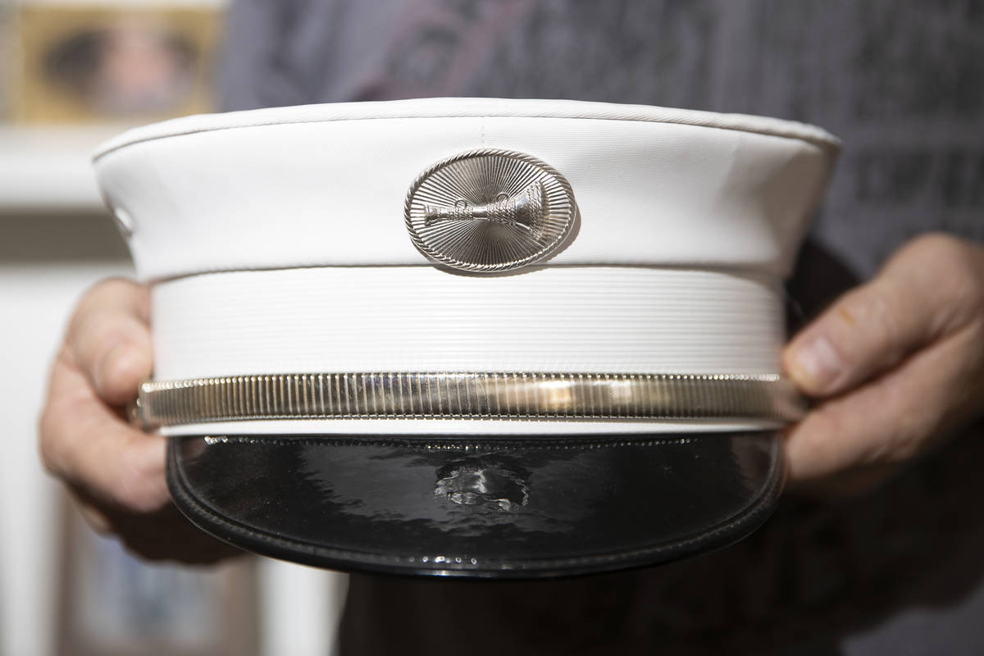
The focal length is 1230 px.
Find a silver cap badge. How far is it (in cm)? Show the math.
Pixel: (490, 211)
Endpoints: (405, 213), (575, 207)
Span in pixels = sqrt((575 - 405)^2 + (213 - 207)^2) = 170 px
True span ≈ 4.9 cm
Distance = focal length * true span / span in pixels = 1230 * 4.9 / 170 = 35.5 cm
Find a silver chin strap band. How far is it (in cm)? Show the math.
Pixel: (469, 396)
Endpoints: (139, 396), (799, 396)
Span in pixels = 799 - 139 = 660 px
True span ≈ 19.5 cm
Distance = focal length * true span / span in pixels = 1230 * 19.5 / 660 = 36.3 cm
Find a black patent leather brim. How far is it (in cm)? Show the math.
Pixel: (477, 501)
Endpoints: (172, 496), (777, 496)
Span in pixels = 777 - 172 = 605 px
True span ≈ 17.8 cm
Distance = focal length * true span / span in pixels = 1230 * 17.8 / 605 = 36.2 cm
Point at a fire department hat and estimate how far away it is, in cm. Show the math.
Pixel: (466, 329)
Endpoints: (153, 316), (779, 334)
Span in pixels = sqrt((779 - 153)^2 + (334 - 316)^2) = 626 px
True span ≈ 18.6 cm
Distance = focal length * true span / span in pixels = 1230 * 18.6 / 626 = 36.5 cm
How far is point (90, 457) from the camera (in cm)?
45.3
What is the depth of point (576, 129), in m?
0.351
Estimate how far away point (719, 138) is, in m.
0.365
